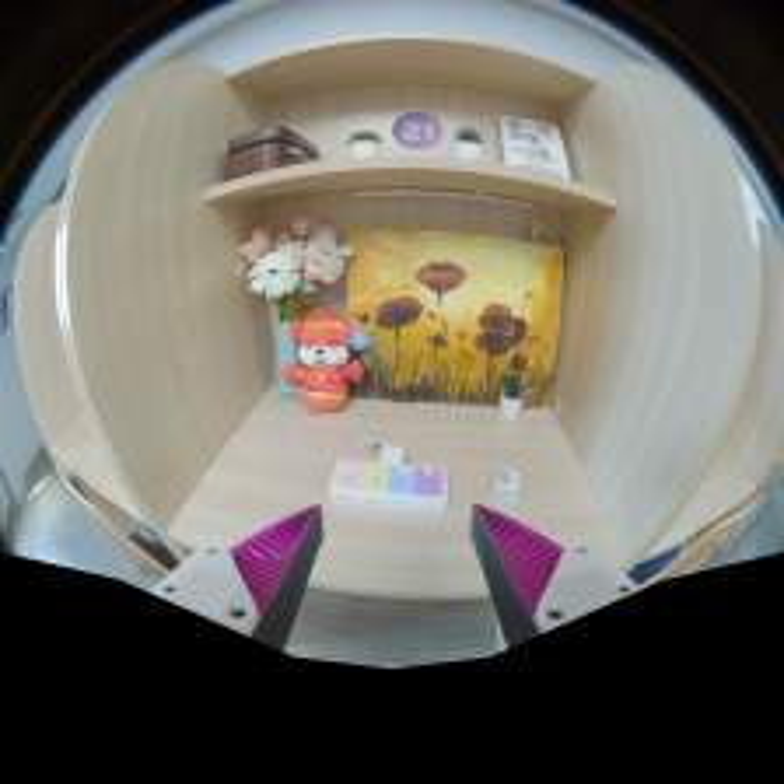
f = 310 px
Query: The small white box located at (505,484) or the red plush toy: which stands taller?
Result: the red plush toy
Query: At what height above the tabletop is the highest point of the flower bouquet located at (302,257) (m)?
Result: roughly 0.413 m
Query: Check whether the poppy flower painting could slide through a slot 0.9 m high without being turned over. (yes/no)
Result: yes
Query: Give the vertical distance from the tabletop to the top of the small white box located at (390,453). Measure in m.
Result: roughly 0.037 m
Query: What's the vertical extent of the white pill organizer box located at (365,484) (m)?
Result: roughly 0.040 m
